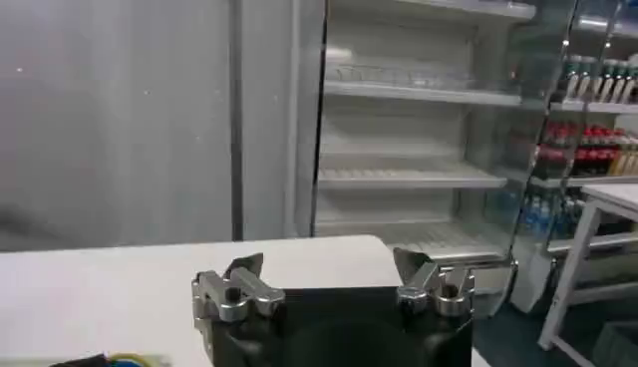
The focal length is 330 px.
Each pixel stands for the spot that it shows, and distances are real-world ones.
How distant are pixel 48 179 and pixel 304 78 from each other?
4.554 feet

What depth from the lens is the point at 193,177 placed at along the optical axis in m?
1.799

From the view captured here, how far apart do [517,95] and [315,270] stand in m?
1.348

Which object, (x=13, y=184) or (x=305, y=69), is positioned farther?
(x=13, y=184)

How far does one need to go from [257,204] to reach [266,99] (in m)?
0.599

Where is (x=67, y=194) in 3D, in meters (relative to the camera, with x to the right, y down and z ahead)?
(-1.314, 0.027, 1.677)

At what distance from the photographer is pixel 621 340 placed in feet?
3.919

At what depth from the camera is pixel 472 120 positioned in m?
1.776

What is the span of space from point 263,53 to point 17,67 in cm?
111.0

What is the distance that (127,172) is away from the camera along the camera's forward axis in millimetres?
1712

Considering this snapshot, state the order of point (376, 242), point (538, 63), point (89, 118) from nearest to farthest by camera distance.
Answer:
point (376, 242)
point (538, 63)
point (89, 118)

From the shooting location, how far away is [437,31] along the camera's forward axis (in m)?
1.646

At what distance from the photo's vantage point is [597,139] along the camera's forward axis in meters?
1.554

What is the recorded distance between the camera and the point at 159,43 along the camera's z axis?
158.7 centimetres

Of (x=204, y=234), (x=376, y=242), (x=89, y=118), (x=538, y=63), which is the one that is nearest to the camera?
(x=376, y=242)

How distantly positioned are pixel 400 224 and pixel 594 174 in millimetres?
989

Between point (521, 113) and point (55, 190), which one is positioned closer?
point (521, 113)

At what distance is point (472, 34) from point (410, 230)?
1062 mm

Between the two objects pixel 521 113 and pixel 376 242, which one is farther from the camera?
pixel 521 113

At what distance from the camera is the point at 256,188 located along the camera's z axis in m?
1.898

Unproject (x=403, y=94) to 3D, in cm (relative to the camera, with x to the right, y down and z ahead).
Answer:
(30.6, -36.4, 125.8)

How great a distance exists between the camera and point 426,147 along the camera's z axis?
179.3 cm

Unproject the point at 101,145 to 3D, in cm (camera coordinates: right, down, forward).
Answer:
(-111.9, -22.4, 164.9)
